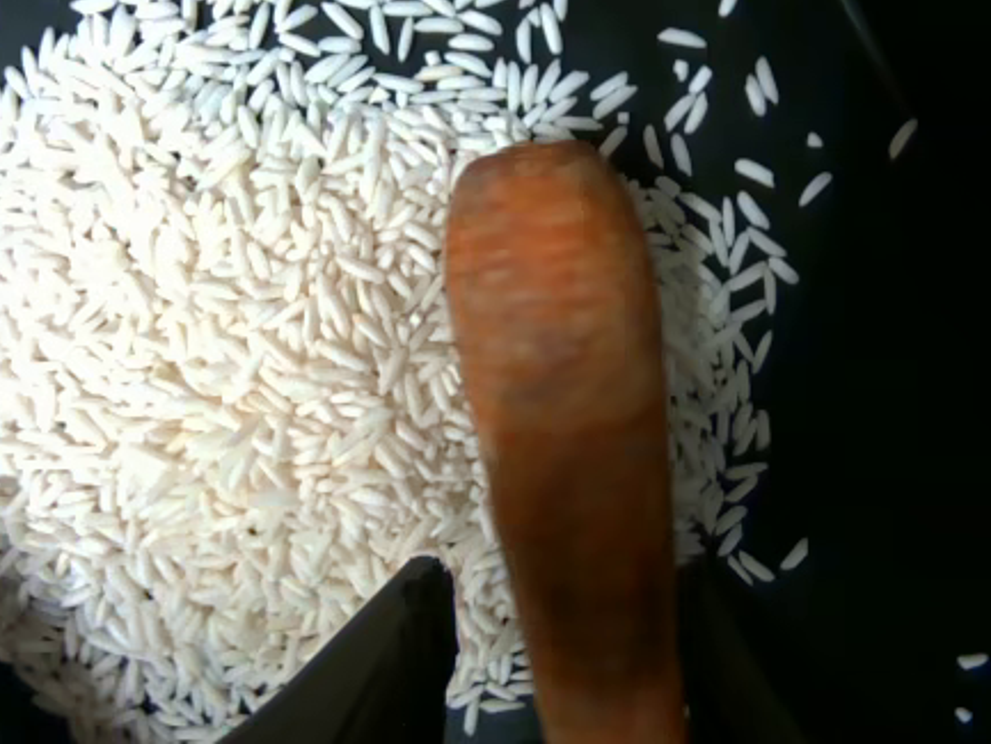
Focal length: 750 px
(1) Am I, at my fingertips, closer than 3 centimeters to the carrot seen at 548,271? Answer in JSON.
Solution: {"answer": false}
